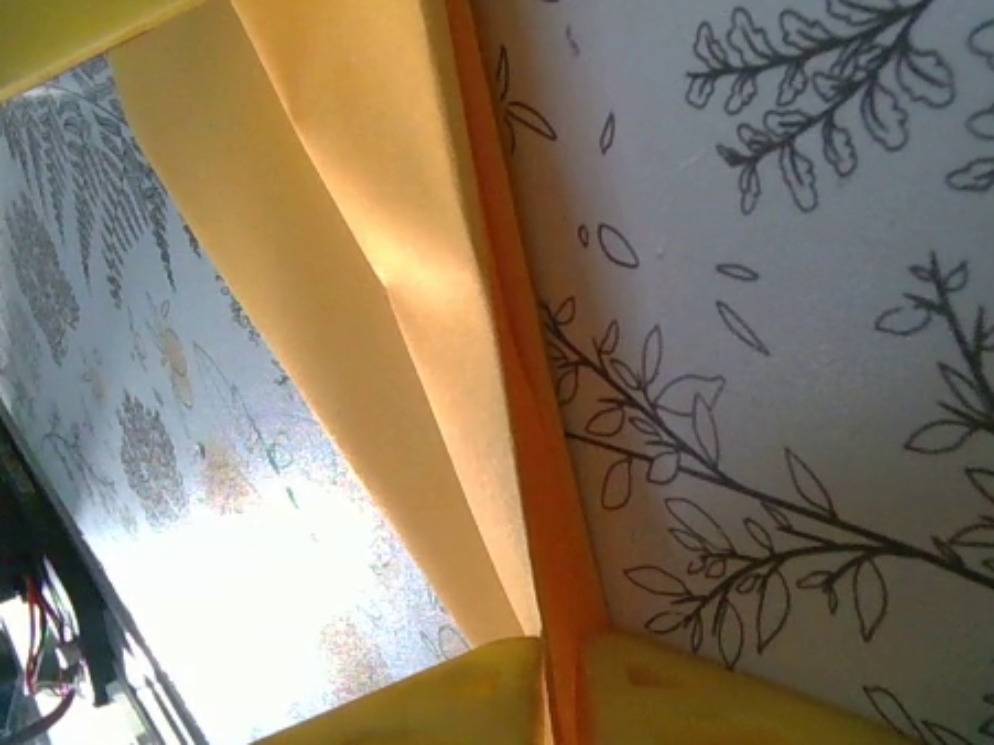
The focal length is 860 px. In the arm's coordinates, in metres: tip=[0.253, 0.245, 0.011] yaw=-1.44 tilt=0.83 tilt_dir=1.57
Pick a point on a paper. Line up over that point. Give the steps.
Paper: at (395, 261)
Spot straight below the gripper: (593, 657)
Offset right in the image ≈ -0.025 m
Offset up in the image ≈ 0.043 m
Image right, in the arm's axes = (cos(yaw), sin(yaw)) = (cos(-1.44), sin(-1.44)) = (0.130, -0.991)
Image up, in the arm's axes = (-sin(yaw), cos(yaw)) = (0.991, 0.130)
Move = offset right · image right + offset up · image up = -0.025 · (0.130, -0.991) + 0.043 · (0.991, 0.130) = (0.039, 0.030) m
New position = tip + move = (0.253, 0.245) + (0.039, 0.030) = (0.292, 0.275) m
Length of the move = √(0.039² + 0.030²) = 0.049 m
Lined up already (within 0.02 m)? 0.049 ≥ 0.02, so no
